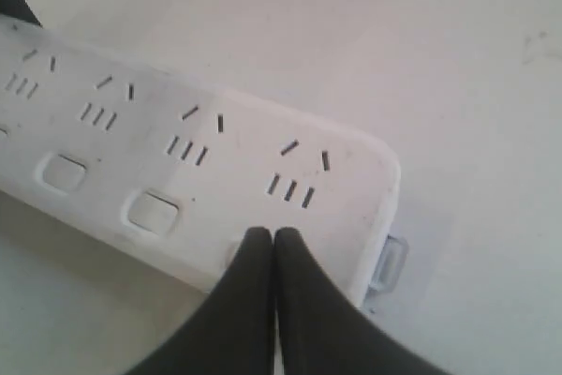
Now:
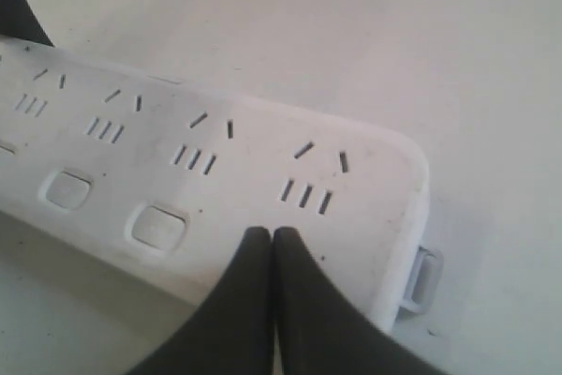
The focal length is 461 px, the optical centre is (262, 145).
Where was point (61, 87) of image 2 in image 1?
[51, 70]
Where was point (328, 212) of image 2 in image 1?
[310, 206]
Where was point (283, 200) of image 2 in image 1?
[269, 193]
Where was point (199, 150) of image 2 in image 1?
[190, 142]
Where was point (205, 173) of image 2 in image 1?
[197, 164]
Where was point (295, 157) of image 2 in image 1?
[281, 153]
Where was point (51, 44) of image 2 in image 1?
[39, 24]
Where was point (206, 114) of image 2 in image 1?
[197, 107]
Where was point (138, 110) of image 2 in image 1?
[130, 98]
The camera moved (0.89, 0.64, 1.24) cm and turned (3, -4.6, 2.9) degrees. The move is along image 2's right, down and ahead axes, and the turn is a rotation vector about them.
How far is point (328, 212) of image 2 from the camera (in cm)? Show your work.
In image 1: (310, 206)
Lens distortion: small
With the camera's turn undone = (310, 206) rotated by (-3, 4.6, -2.9) degrees = (352, 228)
Parallax in x = 352 - 328 = 24 px
Pixels from centre = 352 - 262 = 90 px
Depth = (focal length · move right - pixels from centre · move ahead) / parallax = (461 · 0.89 - 90 · 1.24) / 24 = (410.29 - 111.6) / 24 = 298.69 / 24 = 12.4 cm
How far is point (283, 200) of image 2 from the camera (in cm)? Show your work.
In image 1: (269, 193)
Lens distortion: small
With the camera's turn undone = (269, 193) rotated by (-3, 4.6, -2.9) degrees = (309, 216)
Parallax in x = 309 - 283 = 26 px
Pixels from centre = 309 - 262 = 47 px
Depth = (focal length · move right - pixels from centre · move ahead) / parallax = (461 · 0.89 - 47 · 1.24) / 26 = (410.29 - 58.28) / 26 = 352.01 / 26 = 13.5 cm
